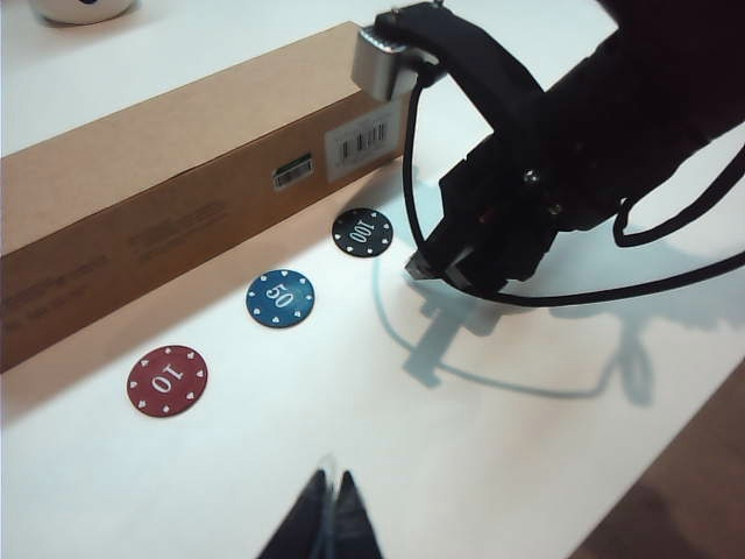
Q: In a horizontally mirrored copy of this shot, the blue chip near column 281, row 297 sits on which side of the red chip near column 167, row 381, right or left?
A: left
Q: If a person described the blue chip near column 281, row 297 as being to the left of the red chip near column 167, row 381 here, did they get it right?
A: no
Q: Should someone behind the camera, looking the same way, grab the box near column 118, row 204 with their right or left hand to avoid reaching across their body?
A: left
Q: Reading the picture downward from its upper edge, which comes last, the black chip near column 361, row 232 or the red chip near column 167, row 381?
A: the red chip
